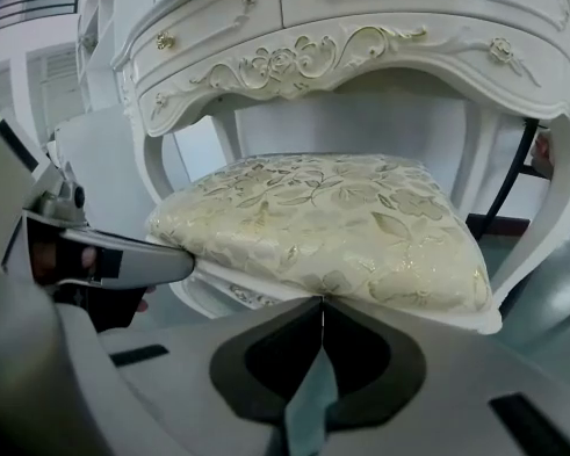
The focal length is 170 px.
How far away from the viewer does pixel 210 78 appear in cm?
21.1

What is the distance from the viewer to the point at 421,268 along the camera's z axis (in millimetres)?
85

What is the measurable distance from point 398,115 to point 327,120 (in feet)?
0.84

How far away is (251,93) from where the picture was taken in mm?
209

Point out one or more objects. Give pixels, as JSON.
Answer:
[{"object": "drawers", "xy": [366, 14]}, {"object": "stool", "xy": [331, 222]}]

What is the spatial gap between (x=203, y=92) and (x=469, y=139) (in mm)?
744

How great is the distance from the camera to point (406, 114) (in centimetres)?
42.0

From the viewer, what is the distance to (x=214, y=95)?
0.24m

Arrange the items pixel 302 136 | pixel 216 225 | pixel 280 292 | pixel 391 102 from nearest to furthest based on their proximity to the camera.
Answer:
pixel 280 292
pixel 216 225
pixel 391 102
pixel 302 136

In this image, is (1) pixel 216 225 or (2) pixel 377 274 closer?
(2) pixel 377 274

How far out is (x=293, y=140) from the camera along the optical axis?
0.67 m

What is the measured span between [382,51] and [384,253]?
0.665 feet

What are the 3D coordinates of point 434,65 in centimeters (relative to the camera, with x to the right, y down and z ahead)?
(14.5, -16.6, 9.2)

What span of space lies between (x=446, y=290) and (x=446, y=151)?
2.190 ft

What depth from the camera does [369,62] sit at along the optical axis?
0.12 meters

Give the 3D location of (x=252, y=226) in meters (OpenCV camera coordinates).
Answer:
(-0.024, -0.001, 0.134)

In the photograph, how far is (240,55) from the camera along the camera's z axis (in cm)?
17.8

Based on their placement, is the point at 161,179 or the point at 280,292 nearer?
the point at 280,292
